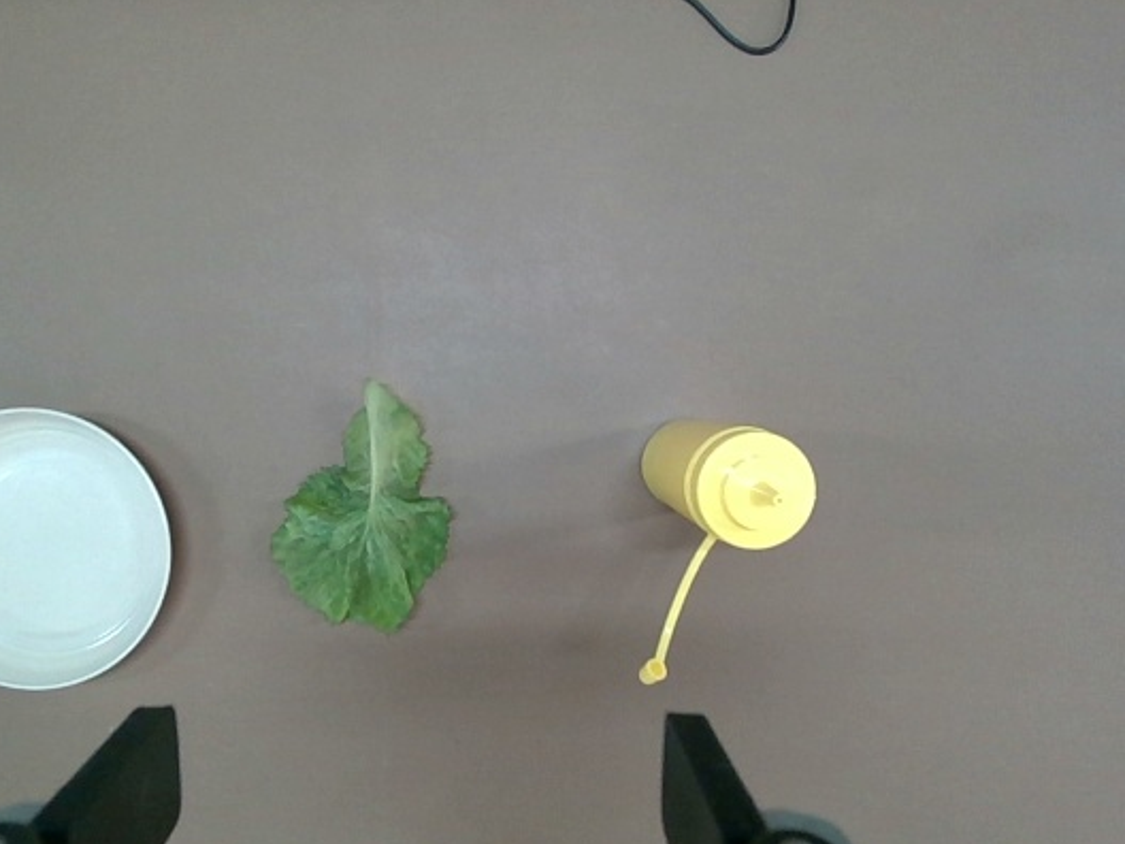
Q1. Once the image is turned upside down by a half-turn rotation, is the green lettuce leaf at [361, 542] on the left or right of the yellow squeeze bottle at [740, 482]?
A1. right

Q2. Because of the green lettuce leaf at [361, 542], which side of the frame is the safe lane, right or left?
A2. right

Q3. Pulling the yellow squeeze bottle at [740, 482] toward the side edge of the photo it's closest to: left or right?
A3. right

